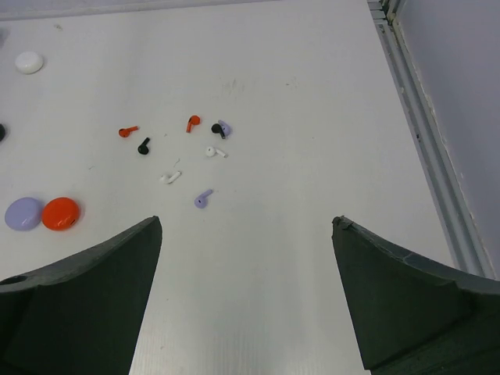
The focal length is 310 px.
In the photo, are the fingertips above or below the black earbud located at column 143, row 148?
Below.
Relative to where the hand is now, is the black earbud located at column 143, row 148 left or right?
Left.
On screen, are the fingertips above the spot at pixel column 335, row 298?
Yes.
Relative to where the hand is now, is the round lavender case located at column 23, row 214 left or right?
Left.
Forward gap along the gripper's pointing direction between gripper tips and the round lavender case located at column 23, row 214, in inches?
6.3 in.
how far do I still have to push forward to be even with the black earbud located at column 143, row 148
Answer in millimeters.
268 mm.
